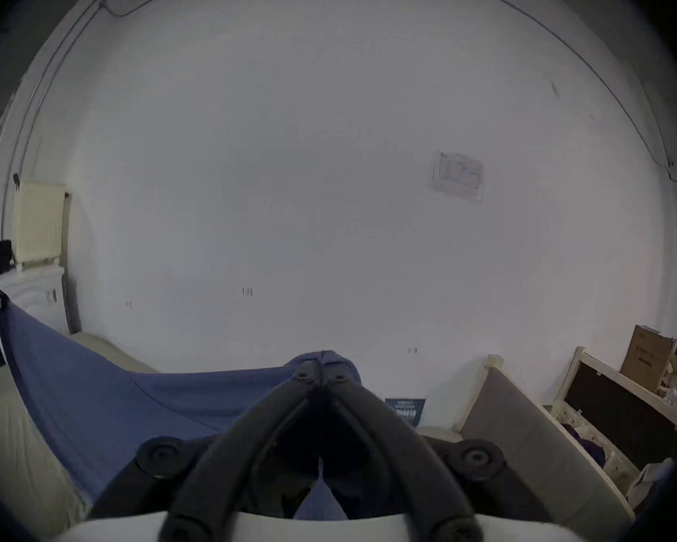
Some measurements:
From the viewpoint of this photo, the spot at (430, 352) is 78.9cm away.
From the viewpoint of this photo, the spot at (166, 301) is 77.2cm away.
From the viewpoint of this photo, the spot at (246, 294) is 76.4cm away.
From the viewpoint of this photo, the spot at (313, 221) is 73.3cm away.
